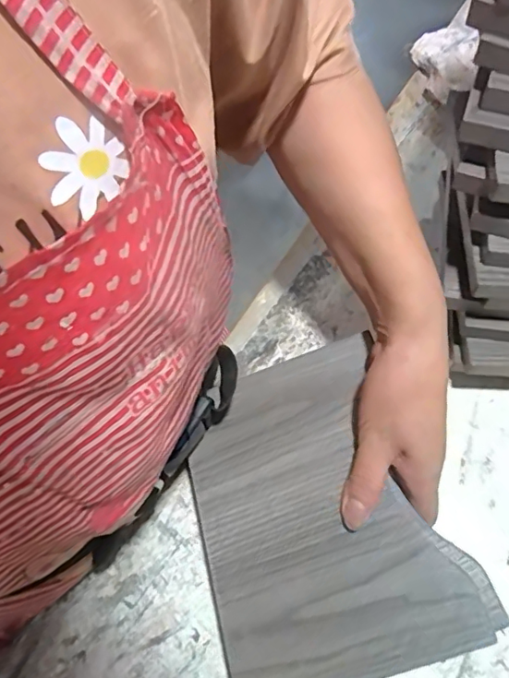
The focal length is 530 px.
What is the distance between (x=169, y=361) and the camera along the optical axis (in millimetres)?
232

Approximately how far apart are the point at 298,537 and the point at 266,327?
179 millimetres

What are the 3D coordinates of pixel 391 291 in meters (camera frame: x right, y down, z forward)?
(0.081, -0.028, 0.308)

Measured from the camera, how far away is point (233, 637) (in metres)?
0.311

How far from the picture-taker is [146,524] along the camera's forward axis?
37.4 centimetres

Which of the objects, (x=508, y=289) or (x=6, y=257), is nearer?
(x=6, y=257)

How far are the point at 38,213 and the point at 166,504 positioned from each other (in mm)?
259

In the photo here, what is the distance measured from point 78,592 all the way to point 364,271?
0.277 metres

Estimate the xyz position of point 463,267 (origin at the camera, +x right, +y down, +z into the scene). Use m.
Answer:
(0.147, -0.051, 0.364)

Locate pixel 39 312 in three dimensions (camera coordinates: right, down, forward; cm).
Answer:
(-6.4, -0.8, 16.2)

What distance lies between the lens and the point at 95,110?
175mm

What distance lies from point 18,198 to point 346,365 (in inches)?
9.62

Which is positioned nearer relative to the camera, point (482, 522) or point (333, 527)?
point (333, 527)

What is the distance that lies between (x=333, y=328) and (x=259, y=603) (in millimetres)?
216

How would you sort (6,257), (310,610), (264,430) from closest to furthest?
(6,257) → (310,610) → (264,430)

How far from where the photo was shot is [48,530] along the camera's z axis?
0.791ft

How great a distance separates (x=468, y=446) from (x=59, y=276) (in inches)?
13.05

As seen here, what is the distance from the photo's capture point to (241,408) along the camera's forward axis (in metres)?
0.372

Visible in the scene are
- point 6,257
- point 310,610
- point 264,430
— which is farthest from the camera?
point 264,430

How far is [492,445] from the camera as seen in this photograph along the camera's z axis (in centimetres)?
38.6

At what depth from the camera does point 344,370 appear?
0.361 meters

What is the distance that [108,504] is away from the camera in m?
0.264

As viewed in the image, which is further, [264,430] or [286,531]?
[264,430]
